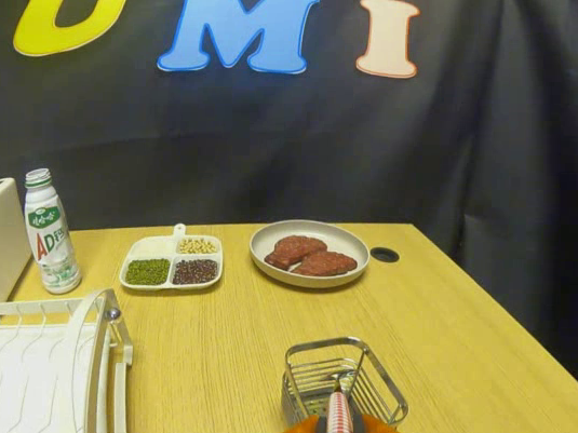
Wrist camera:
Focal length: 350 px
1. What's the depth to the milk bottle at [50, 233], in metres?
0.403 metres
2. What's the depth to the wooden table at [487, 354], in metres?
0.361 metres
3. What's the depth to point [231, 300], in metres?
0.466 metres
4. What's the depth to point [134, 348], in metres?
0.360 metres
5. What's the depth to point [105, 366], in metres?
0.297 metres
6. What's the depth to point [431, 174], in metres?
0.964 metres
